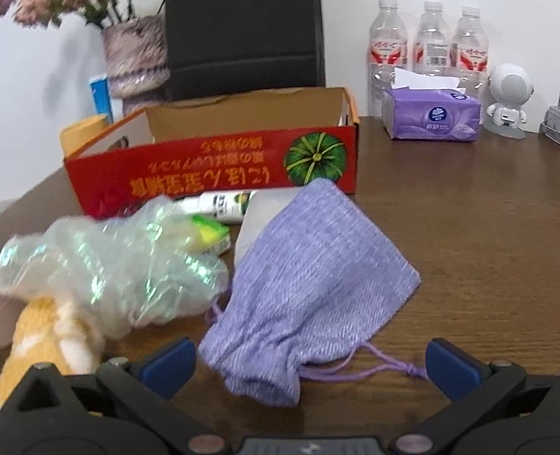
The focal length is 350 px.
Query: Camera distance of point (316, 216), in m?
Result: around 0.209m
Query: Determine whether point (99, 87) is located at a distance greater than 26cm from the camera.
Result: yes
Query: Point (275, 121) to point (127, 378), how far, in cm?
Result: around 50.0cm
